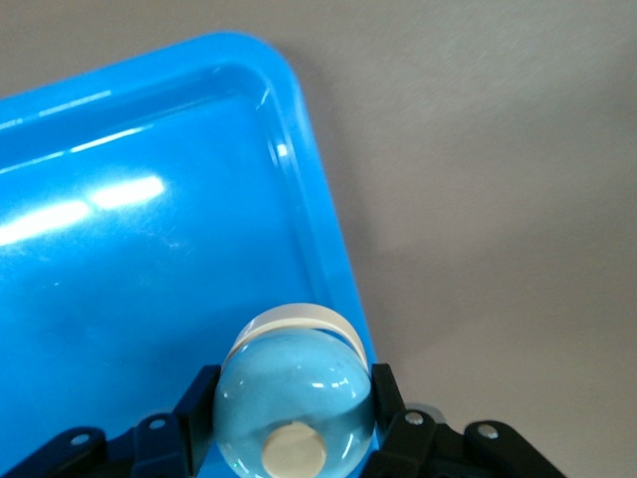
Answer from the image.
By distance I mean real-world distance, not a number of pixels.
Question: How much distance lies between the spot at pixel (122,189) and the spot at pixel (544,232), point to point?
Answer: 9.7 in

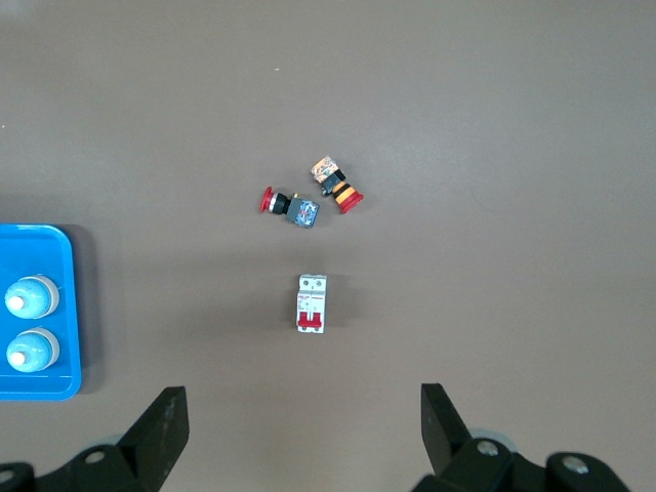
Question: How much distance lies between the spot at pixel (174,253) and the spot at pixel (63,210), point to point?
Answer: 7.0 in

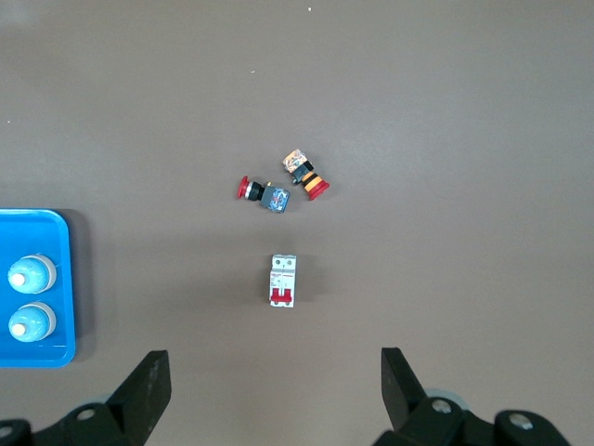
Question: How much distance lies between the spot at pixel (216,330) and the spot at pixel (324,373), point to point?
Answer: 7.7 in

